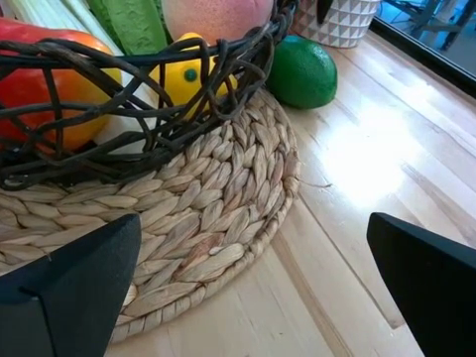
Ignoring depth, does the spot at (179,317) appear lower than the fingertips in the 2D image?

Yes.

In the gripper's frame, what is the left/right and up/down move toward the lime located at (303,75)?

Right: 0.054 meters, then up: 0.041 meters.

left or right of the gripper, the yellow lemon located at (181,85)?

Left.

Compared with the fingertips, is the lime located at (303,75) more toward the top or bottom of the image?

Top.

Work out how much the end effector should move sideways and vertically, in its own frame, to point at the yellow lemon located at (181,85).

Left: 0.035 meters, then up: 0.043 meters.

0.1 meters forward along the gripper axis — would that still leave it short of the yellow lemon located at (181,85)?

No.

